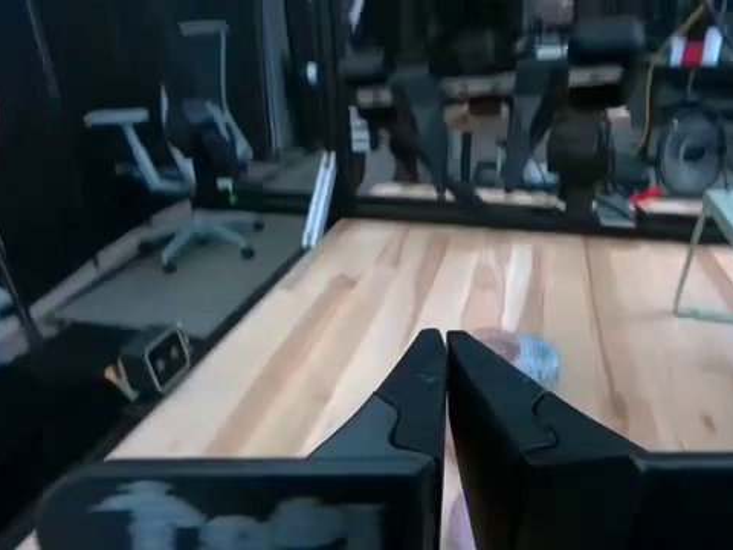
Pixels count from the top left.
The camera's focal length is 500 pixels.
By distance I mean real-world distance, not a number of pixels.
The spot at pixel x=252, y=268 lies at a distance from the spot at pixel x=704, y=411 of about 221.3 centimetres.
Of the spot at pixel x=704, y=411 and the spot at pixel x=684, y=43, the camera is farther from the spot at pixel x=684, y=43.
Seen from the camera, the spot at pixel x=552, y=46 lies at a depth of 28.4 centimetres.
The spot at pixel x=313, y=60 lies at roughly 70.1 centimetres from the camera.
The spot at pixel x=684, y=43 and the spot at pixel x=168, y=347 sit about 380.8 centimetres from each other.
The spot at pixel x=252, y=268 is at a depth of 243.2 centimetres.
